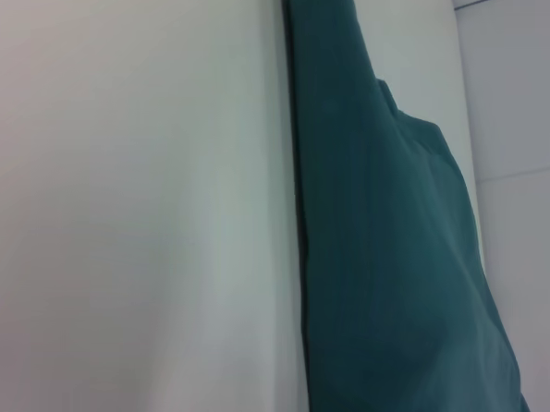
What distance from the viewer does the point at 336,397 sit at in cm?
21.9

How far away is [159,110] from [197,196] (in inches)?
1.11

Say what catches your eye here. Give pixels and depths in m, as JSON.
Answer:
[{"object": "folded shirt", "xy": [387, 257], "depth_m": 0.233}]

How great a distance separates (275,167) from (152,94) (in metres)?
0.078

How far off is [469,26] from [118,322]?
109.8 cm

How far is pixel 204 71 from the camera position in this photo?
0.615 feet

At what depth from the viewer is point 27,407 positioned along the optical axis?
10.6 cm

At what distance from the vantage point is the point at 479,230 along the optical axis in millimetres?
885

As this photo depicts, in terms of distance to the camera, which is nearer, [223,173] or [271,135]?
[223,173]

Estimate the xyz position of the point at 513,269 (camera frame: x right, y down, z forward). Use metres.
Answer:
(0.353, 0.094, 0.851)

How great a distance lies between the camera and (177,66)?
17.2 cm

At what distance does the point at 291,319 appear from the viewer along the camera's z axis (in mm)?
215

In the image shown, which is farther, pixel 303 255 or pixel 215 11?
pixel 303 255

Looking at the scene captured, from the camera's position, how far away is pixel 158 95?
161 millimetres

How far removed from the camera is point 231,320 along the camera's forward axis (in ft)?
0.578

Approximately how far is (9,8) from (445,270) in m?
0.194

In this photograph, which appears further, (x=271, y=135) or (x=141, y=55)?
(x=271, y=135)

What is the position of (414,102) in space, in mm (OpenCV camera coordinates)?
(134, -100, 546)
